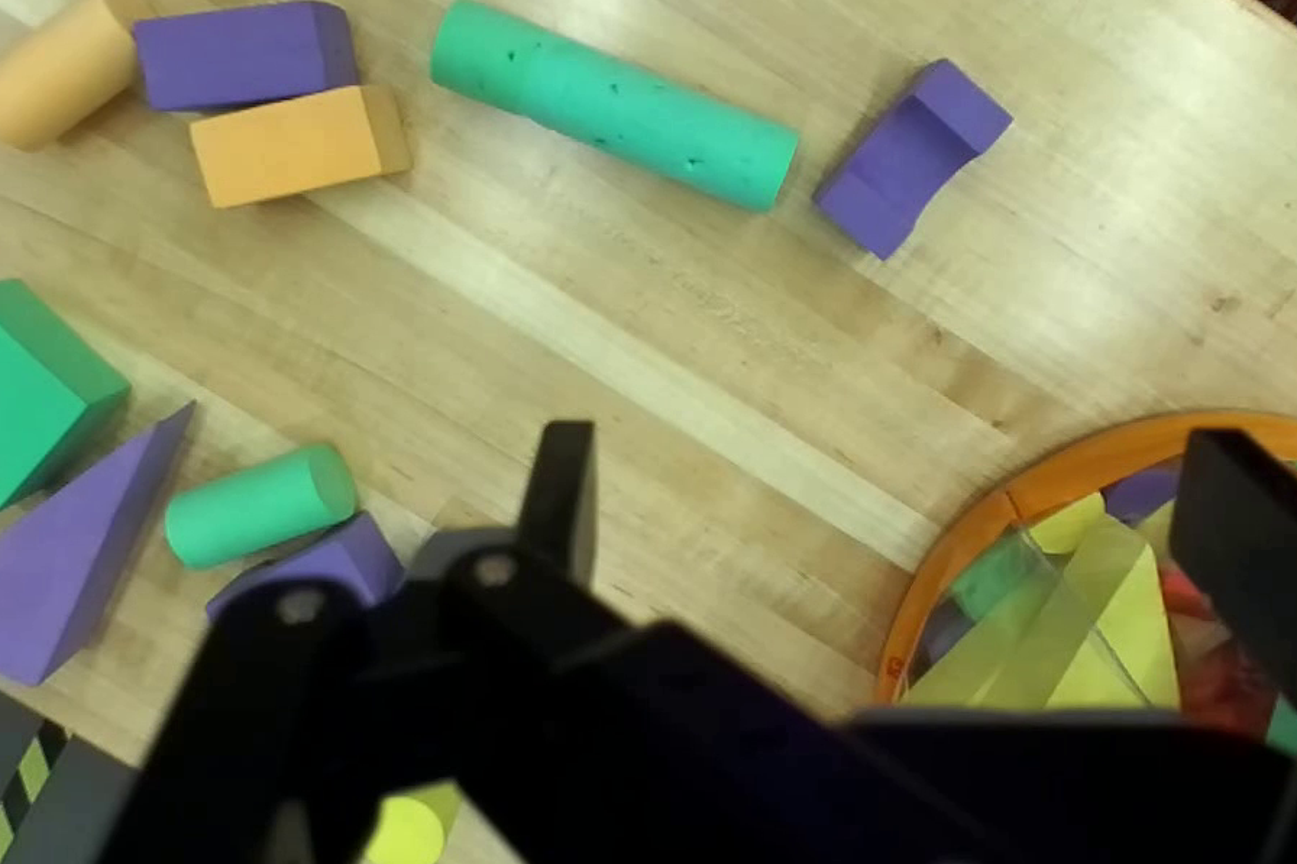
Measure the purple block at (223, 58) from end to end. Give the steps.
Real size ≈ 8.5 cm
Edges: (142, 69), (352, 43)
Apparent size = √((352 - 142)² + (69 - 43)²) = 212 px
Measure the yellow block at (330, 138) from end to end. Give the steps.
Real size ≈ 8.6 cm
Edges: (200, 166), (401, 123)
Apparent size = √((401 - 200)² + (166 - 123)²) = 206 px
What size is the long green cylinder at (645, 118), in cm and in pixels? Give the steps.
Real size ≈ 15.6 cm
Edges: (437, 34), (784, 175)
Apparent size = √((784 - 437)² + (175 - 34)²) = 375 px
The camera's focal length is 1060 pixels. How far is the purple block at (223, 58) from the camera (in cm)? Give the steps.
Depth = focal length × real size / apparent size = 1060 × 8.5 / 212 = 42.5 cm
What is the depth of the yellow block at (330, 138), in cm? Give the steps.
Depth = focal length × real size / apparent size = 1060 × 8.6 / 206 = 44.3 cm
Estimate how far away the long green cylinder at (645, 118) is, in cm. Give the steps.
Depth = focal length × real size / apparent size = 1060 × 15.6 / 375 = 44.1 cm
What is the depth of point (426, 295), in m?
0.489
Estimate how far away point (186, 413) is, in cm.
49.2
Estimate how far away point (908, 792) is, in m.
0.074
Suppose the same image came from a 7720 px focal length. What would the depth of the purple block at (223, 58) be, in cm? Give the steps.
Depth = focal length × real size / apparent size = 7720 × 8.5 / 212 = 309.5 cm
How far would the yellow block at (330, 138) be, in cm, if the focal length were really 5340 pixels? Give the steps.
Depth = focal length × real size / apparent size = 5340 × 8.6 / 206 = 222.9 cm
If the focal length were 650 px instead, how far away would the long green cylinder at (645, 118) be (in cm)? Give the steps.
Depth = focal length × real size / apparent size = 650 × 15.6 / 375 = 27.0 cm
